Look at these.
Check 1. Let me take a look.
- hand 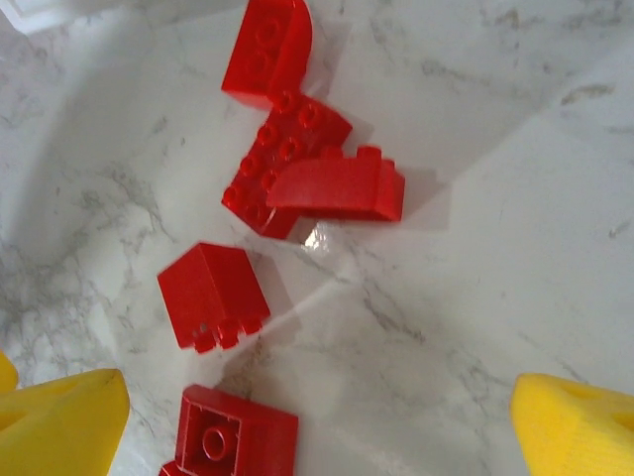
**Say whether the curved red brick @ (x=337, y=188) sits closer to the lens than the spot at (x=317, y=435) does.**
yes

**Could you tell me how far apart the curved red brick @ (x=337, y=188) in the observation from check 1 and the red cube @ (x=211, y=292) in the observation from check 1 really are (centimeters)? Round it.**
7 centimeters

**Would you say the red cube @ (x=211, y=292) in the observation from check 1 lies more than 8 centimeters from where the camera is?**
yes

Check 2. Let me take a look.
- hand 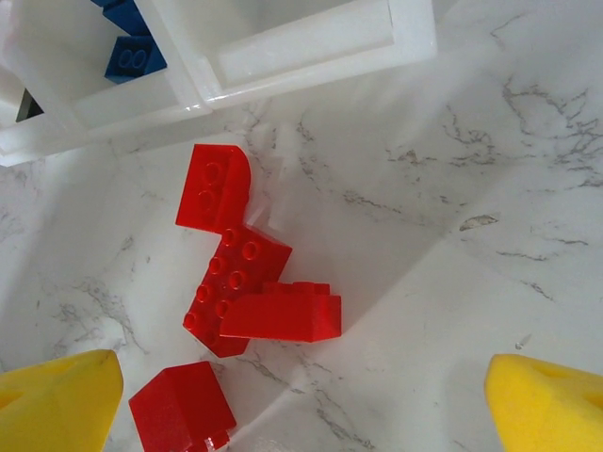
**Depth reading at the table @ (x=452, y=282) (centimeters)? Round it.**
15 centimeters

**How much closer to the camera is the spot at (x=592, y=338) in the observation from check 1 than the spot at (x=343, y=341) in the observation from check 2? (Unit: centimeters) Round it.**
5 centimeters

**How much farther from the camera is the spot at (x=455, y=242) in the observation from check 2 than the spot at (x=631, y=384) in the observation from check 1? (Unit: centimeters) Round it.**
4 centimeters

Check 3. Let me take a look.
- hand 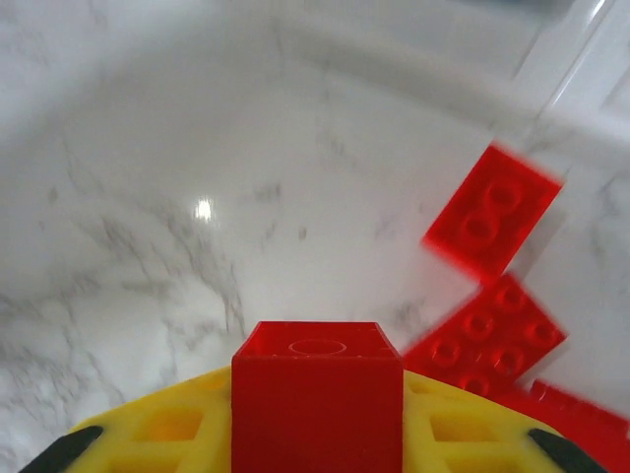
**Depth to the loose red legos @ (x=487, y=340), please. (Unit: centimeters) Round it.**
14 centimeters

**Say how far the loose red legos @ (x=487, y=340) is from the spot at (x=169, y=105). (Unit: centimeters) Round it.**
19 centimeters

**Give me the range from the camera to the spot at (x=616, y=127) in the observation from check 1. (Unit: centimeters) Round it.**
13 centimeters

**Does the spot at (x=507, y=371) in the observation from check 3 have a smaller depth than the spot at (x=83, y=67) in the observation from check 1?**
yes

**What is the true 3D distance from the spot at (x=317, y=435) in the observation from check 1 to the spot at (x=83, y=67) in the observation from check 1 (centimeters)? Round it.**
31 centimeters

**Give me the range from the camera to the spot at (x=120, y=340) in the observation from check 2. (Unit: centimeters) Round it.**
25 centimeters

